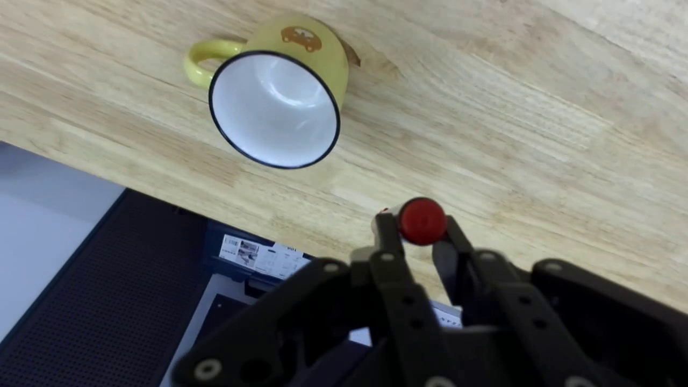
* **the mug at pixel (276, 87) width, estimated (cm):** 11
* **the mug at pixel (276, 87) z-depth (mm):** 355
